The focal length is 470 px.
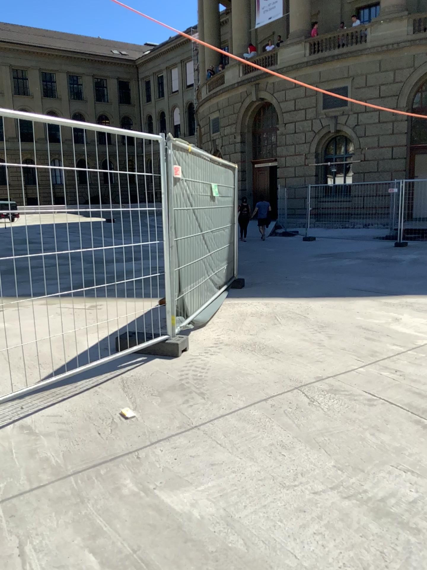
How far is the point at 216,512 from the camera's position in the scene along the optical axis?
221 cm

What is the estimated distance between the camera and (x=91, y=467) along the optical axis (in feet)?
8.49

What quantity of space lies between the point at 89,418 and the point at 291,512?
154cm

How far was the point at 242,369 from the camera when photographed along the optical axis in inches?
157

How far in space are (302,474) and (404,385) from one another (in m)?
1.55

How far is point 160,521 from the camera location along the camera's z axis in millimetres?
2156

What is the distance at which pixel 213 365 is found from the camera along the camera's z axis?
412 cm

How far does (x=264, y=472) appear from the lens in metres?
2.52

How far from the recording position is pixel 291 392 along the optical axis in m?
3.52

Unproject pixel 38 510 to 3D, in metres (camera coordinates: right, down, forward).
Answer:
(-0.84, 1.08, 2.25)

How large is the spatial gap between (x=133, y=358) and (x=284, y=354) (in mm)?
1385

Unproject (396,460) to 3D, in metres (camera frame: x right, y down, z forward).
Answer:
(0.99, 0.97, 2.58)

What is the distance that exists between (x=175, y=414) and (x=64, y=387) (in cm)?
103

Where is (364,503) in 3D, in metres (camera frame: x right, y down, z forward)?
(0.71, 1.04, 2.25)

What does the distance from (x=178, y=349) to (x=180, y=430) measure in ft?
5.03

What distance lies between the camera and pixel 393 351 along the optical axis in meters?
4.40

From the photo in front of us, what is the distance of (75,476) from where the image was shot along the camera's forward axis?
2506 millimetres
